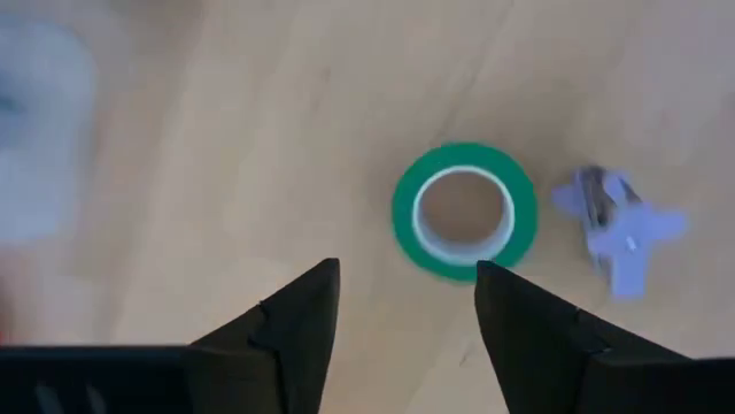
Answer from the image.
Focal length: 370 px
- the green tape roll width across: 2.3 in.
